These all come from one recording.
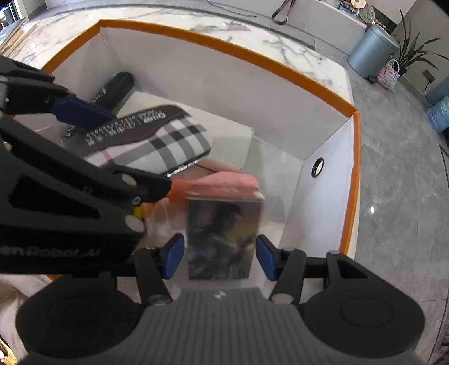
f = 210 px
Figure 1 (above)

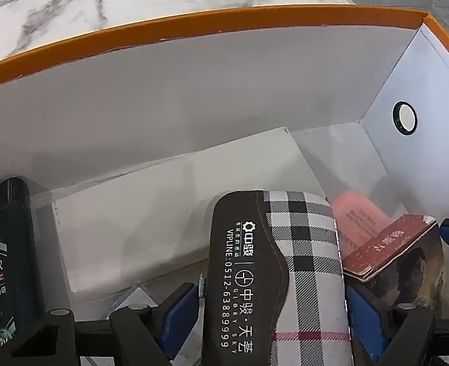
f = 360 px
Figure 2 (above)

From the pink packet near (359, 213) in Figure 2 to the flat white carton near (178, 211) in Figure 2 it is 96 mm.
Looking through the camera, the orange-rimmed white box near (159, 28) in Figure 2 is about 139 mm away.
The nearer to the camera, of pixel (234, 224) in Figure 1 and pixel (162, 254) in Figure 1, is pixel (162, 254) in Figure 1.
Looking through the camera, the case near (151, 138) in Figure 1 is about 124 mm away.
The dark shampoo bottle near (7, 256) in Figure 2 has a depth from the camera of 164 mm.
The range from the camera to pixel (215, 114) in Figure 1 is 242 mm.
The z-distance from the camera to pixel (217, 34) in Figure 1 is 319 mm.
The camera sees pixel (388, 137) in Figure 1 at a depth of 911 mm.
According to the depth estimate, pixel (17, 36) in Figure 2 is 287 mm from the camera.
